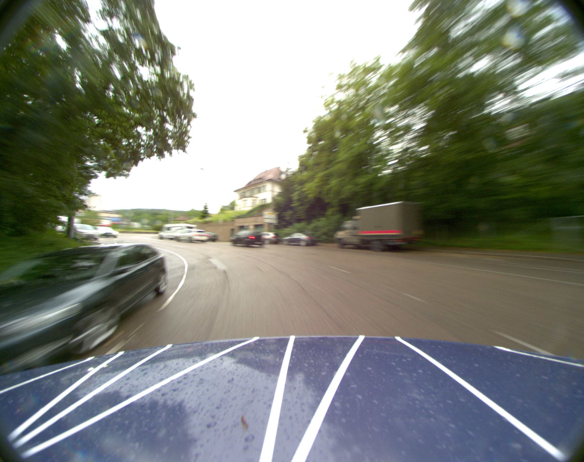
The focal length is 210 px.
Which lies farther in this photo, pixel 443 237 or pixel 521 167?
pixel 443 237

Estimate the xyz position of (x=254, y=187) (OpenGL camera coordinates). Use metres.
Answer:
(-9.24, 11.10, -49.39)

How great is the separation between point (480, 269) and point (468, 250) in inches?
236

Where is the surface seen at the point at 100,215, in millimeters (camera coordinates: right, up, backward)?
(-55712, 4966, -59301)

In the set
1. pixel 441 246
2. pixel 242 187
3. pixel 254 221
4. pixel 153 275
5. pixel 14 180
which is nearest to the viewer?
pixel 153 275

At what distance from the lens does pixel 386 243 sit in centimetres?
1277

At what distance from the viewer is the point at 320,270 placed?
7.98 metres

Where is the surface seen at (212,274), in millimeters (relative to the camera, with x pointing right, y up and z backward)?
(-3148, -1590, -7996)

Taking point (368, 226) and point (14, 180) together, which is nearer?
point (14, 180)

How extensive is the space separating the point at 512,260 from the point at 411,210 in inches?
196

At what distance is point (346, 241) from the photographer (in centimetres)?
1601

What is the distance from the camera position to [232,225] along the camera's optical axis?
115 ft

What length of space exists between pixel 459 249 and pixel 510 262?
4.16 meters

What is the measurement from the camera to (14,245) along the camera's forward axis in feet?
20.2

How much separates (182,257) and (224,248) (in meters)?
5.11

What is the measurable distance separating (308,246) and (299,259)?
10.2m

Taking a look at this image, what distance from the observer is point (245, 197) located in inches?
1883

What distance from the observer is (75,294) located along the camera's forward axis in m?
3.00

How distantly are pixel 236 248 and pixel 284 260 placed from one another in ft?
27.5

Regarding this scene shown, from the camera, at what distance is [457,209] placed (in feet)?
40.8

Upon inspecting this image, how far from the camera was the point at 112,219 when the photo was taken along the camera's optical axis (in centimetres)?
6552

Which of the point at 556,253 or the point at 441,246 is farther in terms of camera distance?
the point at 441,246

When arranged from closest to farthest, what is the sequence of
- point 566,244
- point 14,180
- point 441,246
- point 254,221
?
point 14,180 → point 566,244 → point 441,246 → point 254,221
